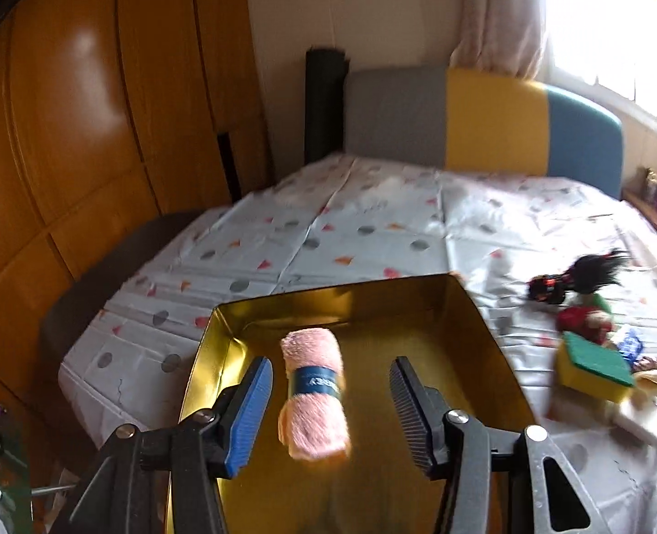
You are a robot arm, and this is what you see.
Query: Answer this for the image: pixel [234, 171] closer to the camera than the gold tin box @ [487, 334]? Answer yes or no.
Result: no
Query: Answer this for the image: the rolled pink towel @ [315, 393] closer to the camera than pixel [206, 316]? Answer yes or no.
Result: yes
Query: Answer this for the image: pixel [203, 269] closer to the camera than pixel [567, 307]? Answer yes or no.
Result: no
Query: Answer this for the image: pixel [324, 460] closer to the camera than pixel [449, 314]? Answer yes or no.
Result: yes
Query: how far away is pixel [420, 278] from the camera in this shot
Result: 29.2 centimeters
Query: For the log: distance between the rolled pink towel @ [315, 393] and the gold tin box @ [487, 334]?
Result: 16.3 centimeters
Query: Pixel [567, 307] from pixel [234, 171], distance?
Result: 122.8 centimeters
Query: What's the distance between pixel [449, 314] and pixel [324, 460]?
Result: 21.1 centimeters
